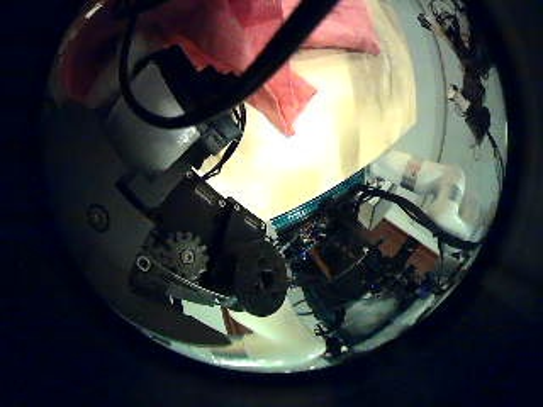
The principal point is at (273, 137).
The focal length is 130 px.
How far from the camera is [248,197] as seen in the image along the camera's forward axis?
192mm

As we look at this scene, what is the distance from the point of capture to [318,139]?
21.1cm

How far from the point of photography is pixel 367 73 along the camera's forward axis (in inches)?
8.80

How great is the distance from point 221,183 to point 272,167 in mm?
80

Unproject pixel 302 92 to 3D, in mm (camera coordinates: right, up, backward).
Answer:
(42, 64, -174)

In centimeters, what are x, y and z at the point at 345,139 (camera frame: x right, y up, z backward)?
(14.1, -0.5, -23.2)

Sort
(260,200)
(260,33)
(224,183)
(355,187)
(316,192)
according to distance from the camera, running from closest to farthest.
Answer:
(260,33), (224,183), (260,200), (316,192), (355,187)

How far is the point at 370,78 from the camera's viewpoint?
22.9 cm

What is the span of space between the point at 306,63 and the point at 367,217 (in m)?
1.362

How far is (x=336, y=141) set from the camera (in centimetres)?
22.6

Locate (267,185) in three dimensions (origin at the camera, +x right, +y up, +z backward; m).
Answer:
(-0.010, -0.077, -0.198)

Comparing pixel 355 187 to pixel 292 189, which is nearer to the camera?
pixel 292 189

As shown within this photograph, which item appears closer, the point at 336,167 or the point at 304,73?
the point at 304,73

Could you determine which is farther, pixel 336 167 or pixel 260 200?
pixel 336 167

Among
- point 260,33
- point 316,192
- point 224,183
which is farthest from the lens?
point 316,192

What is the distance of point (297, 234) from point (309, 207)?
0.114 metres

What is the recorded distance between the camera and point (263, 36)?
144 millimetres

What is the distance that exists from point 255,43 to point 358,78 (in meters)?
0.212

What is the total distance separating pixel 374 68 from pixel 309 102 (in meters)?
0.216

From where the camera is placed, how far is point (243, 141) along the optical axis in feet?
0.566

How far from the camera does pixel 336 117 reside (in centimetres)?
21.5

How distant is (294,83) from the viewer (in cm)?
16.9

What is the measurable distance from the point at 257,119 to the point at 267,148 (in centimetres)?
4.4
